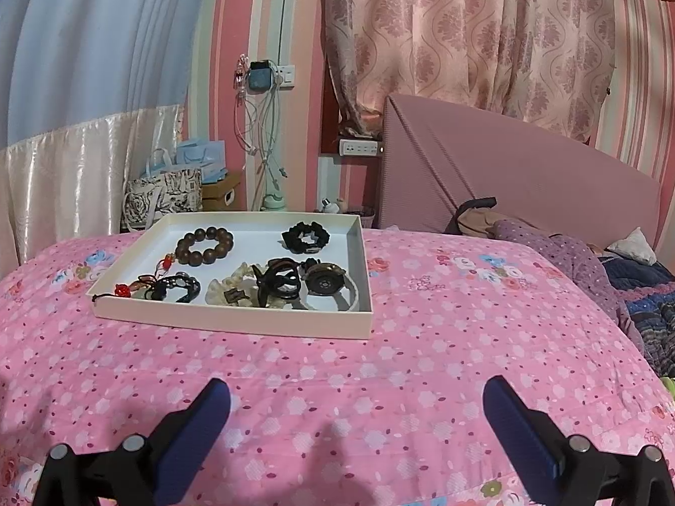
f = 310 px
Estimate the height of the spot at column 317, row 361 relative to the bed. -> 0.0 centimetres
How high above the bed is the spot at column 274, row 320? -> 1.9 centimetres
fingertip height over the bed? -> 10.3 centimetres
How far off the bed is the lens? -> 20.5 centimetres
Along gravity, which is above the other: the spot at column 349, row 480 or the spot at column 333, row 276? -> The spot at column 333, row 276
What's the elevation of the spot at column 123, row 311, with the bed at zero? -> 1.7 centimetres
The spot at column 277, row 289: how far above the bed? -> 2.6 centimetres
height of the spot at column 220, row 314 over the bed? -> 2.3 centimetres
